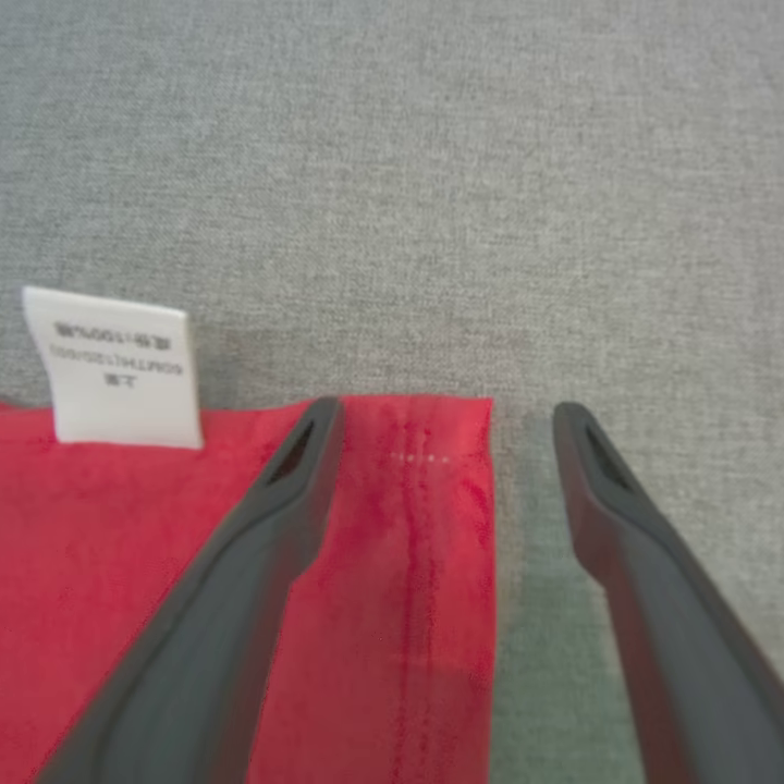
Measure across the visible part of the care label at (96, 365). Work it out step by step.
Actual span: about 2.5 cm
Opposite edges: (42, 363), (194, 371)
Span in the image = sqrt((194 - 42)^2 + (371 - 363)^2) = 152 px
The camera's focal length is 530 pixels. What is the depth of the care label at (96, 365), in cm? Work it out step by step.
Depth = focal length * actual span / span in the image = 530 * 2.5 / 152 = 8.7 cm
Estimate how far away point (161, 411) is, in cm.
10.2
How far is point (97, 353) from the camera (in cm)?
8.9
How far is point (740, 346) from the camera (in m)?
0.129
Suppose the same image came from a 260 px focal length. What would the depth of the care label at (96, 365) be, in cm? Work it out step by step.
Depth = focal length * actual span / span in the image = 260 * 2.5 / 152 = 4.3 cm
